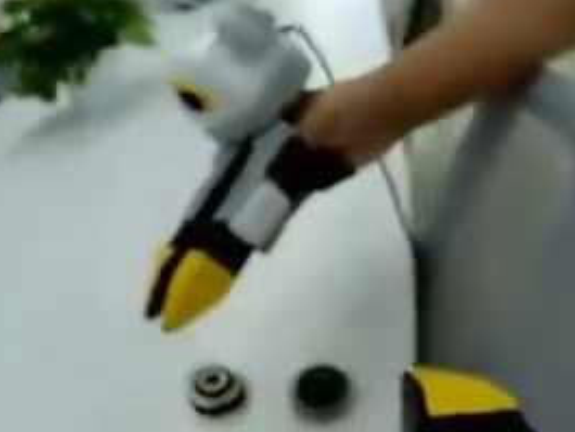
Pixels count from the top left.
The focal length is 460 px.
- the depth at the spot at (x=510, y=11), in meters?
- Approx. 0.277 meters.
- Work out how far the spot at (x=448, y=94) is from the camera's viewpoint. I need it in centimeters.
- Approx. 30.8 centimeters.
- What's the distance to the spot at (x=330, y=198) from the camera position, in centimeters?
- Approx. 50.8 centimeters.
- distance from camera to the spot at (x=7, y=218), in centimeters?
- Approx. 59.1 centimeters.
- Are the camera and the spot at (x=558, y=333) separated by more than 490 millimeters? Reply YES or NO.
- NO.
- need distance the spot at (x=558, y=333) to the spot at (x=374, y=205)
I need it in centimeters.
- Approx. 27.2 centimeters.
